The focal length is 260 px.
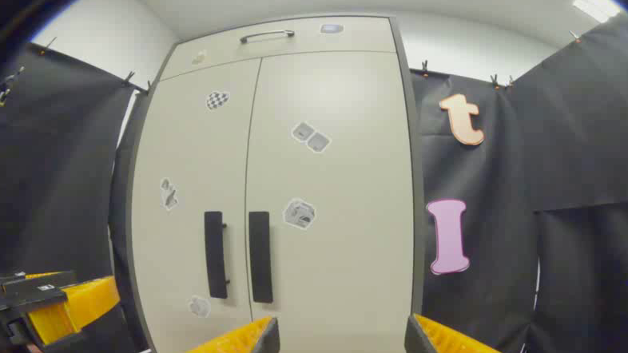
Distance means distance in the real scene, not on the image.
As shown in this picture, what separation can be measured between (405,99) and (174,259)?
0.494 metres

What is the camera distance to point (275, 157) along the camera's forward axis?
392 millimetres

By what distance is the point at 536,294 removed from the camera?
67.9cm

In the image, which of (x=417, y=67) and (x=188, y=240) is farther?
(x=417, y=67)

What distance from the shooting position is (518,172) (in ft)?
2.775

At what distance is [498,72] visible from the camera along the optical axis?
100.2 cm

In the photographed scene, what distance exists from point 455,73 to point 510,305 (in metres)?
1.245

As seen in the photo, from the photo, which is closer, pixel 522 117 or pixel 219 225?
pixel 219 225

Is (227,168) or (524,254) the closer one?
(227,168)

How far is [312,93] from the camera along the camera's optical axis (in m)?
0.414

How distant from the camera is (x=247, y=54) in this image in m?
0.461

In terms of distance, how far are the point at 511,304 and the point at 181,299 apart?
1.182 meters

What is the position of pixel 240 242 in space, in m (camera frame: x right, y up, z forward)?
(-0.114, -0.110, 0.370)

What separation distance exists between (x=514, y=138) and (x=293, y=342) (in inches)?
47.29

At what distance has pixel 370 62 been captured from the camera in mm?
420

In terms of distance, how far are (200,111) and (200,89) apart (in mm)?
62

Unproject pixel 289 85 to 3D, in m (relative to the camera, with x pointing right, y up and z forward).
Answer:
(-0.045, 0.181, 0.424)

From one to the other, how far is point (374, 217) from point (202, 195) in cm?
27.5

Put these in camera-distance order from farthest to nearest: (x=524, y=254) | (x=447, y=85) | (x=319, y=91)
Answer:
(x=447, y=85)
(x=524, y=254)
(x=319, y=91)

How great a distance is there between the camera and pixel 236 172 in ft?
1.299

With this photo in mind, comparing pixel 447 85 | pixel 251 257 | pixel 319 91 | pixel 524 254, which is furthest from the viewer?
pixel 447 85

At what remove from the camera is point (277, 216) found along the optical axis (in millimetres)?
370

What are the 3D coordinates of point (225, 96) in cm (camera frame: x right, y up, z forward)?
(-16.3, 17.3, 43.7)
